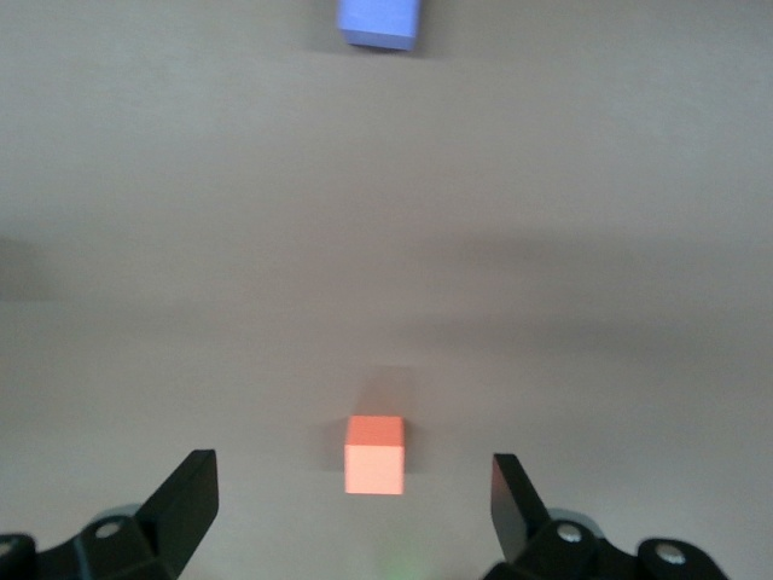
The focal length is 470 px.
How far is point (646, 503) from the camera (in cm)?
59.4
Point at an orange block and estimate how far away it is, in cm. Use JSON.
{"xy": [375, 453], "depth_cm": 50.1}
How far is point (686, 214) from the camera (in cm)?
47.8
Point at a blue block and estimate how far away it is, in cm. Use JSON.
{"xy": [371, 23], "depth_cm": 37.2}
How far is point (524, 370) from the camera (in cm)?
53.4
